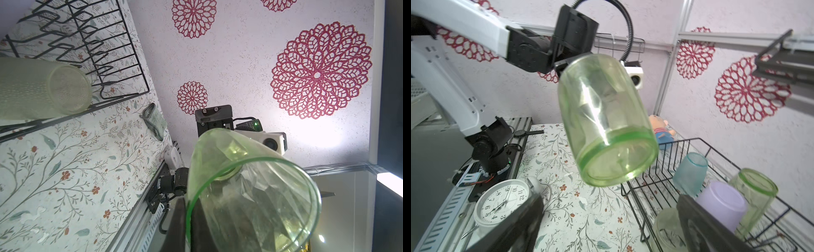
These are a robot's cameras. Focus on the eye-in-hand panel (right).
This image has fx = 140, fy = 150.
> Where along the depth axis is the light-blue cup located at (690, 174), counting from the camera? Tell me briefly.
0.386 m, roughly.
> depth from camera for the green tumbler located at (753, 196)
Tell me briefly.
About 0.277 m from the camera.
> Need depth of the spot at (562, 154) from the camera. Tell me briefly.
Approximately 0.518 m.
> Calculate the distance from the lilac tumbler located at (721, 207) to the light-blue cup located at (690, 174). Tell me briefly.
Around 0.141 m.
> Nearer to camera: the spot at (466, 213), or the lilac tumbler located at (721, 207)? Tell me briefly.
I'd say the lilac tumbler located at (721, 207).
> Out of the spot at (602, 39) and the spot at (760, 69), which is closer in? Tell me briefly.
Going with the spot at (760, 69).
